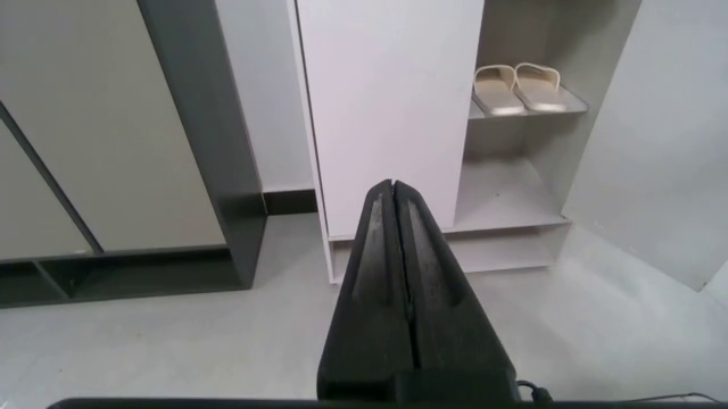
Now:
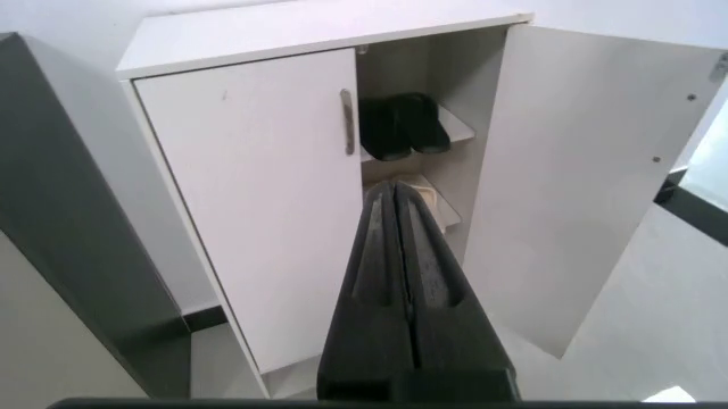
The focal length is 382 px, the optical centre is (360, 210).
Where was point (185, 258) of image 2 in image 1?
[277, 128]
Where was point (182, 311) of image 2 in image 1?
[263, 189]
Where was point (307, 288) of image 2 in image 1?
[400, 135]
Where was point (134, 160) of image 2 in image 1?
out of view
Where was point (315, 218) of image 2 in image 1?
[428, 31]
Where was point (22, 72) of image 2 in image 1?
out of view
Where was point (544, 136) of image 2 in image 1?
out of view
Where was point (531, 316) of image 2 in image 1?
[666, 226]
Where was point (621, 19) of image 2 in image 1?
out of view
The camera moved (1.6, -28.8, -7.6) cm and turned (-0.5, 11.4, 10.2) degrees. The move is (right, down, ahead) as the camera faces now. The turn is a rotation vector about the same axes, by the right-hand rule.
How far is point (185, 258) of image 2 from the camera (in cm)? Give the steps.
In image 1: (277, 128)
Lens distortion: small
Corrected for the turn = (277, 128) rotated by (0.5, -11.4, -10.2) degrees = (178, 143)
Parallax in y = 143 - 258 = -115 px
Pixels from centre = 143 - 210 = -67 px
Depth = (focal length * move down - pixels from centre * move ahead) / parallax = (382 * (-28.8) - (-67) * (-7.6)) / (-115) = (-11001.6 - 509.2) / (-115) = -11510.8 / (-115) = 100.1 cm
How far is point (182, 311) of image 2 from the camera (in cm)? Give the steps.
In image 1: (263, 189)
Lens distortion: small
Corrected for the turn = (263, 189) rotated by (0.5, -11.4, -10.2) degrees = (174, 210)
Parallax in y = 210 - 311 = -101 px
Pixels from centre = 210 - 210 = 0 px
Depth = (focal length * move down - pixels from centre * move ahead) / parallax = (382 * (-28.8) - 0 * (-7.6)) / (-101) = (-11001.6 - 0) / (-101) = -11001.6 / (-101) = 108.9 cm
